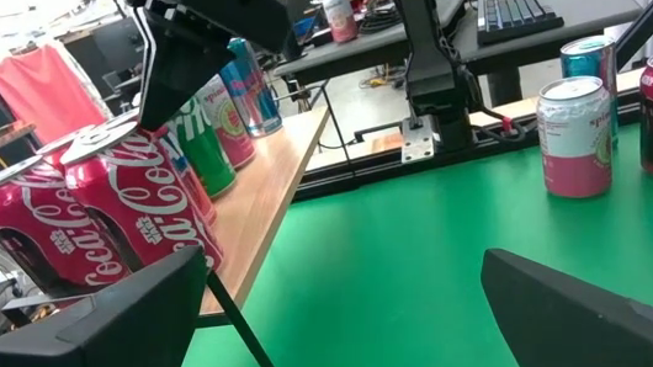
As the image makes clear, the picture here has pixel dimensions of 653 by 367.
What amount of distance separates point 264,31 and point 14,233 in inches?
9.45

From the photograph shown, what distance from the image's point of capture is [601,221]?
0.415 metres

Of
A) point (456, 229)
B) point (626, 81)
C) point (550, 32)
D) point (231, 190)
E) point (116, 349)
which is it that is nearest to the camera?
point (116, 349)

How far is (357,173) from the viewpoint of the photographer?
66.6 cm

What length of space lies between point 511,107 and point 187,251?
70.2cm

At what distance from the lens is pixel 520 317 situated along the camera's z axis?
0.300 ft

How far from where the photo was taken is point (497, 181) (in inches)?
21.22

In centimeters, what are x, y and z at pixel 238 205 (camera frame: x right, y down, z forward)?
(-8.8, 2.2, 39.4)

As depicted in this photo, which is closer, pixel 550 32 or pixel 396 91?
pixel 550 32

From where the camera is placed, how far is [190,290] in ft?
0.304

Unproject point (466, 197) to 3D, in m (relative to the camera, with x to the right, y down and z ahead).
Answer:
(0.183, 0.019, 0.531)

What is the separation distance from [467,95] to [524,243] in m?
0.242

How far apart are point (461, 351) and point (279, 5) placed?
0.307m

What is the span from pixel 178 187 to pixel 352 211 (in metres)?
0.374

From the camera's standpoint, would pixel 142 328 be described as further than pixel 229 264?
No

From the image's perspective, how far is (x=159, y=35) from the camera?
0.231 meters

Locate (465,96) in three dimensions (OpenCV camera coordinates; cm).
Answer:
(19.5, -12.2, 57.3)

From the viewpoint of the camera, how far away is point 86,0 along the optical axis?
14.870ft

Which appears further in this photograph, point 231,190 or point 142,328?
point 231,190

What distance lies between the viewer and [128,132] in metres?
0.247

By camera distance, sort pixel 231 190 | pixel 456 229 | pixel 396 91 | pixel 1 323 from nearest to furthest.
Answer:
pixel 231 190 → pixel 456 229 → pixel 1 323 → pixel 396 91

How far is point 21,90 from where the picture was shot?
13.688 ft

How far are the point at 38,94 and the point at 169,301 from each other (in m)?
5.357
